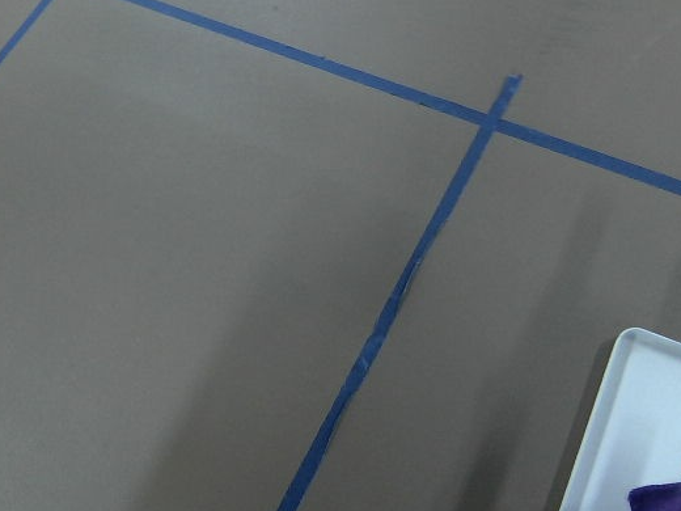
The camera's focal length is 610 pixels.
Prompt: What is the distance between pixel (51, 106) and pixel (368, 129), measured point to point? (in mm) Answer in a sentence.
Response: They're about 250 mm apart.

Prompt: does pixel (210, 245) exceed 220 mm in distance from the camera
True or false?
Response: True.

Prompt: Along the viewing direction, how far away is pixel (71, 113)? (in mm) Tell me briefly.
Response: 469 mm.

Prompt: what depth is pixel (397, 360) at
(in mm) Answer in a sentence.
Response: The depth is 424 mm.

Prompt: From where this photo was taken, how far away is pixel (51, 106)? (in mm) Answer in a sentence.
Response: Pixel (51, 106) sits about 471 mm away.

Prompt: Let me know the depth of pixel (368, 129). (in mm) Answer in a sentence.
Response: That's 454 mm.

